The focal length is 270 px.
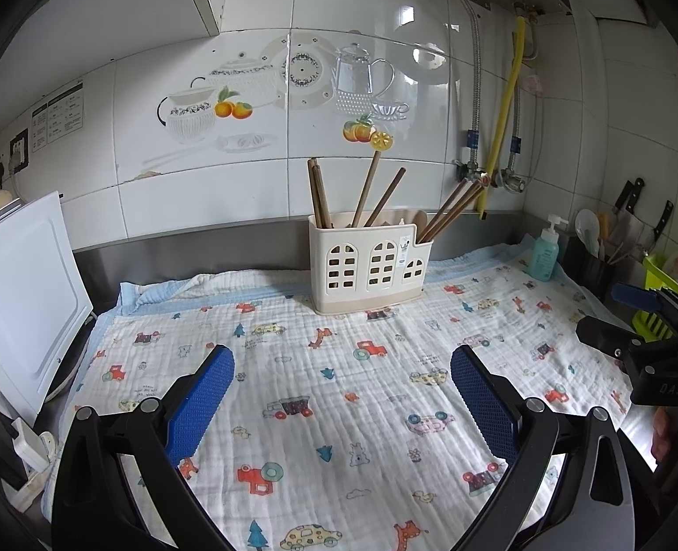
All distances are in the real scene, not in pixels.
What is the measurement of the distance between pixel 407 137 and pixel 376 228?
0.250 m

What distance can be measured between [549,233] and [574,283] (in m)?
0.132

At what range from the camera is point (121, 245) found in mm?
387

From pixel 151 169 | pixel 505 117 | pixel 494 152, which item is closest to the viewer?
pixel 151 169

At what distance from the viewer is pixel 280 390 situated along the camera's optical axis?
0.289 m

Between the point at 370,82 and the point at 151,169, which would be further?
the point at 370,82

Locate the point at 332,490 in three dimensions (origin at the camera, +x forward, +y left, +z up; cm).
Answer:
(18.7, 0.6, -19.4)

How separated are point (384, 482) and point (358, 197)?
0.463 meters

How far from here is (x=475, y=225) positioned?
1.935 feet

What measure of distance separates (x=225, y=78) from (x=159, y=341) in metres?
0.433

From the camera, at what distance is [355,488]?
189 millimetres

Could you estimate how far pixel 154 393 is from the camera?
255 mm

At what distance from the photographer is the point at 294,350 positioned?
345mm

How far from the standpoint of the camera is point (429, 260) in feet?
1.927

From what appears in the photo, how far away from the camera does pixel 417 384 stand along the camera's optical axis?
0.982 feet

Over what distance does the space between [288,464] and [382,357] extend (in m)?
0.184

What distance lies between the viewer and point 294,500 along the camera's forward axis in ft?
0.578

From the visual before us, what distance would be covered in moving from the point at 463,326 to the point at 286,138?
1.402 feet

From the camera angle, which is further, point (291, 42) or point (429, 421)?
point (291, 42)

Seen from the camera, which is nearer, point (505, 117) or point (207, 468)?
point (207, 468)

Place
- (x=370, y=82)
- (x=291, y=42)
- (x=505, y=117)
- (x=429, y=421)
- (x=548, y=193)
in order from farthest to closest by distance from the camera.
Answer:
1. (x=548, y=193)
2. (x=505, y=117)
3. (x=370, y=82)
4. (x=291, y=42)
5. (x=429, y=421)

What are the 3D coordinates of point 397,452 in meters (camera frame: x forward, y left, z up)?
(0.223, -0.057, -0.176)

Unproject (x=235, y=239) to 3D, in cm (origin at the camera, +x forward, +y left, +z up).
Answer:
(45.1, 18.3, 6.2)
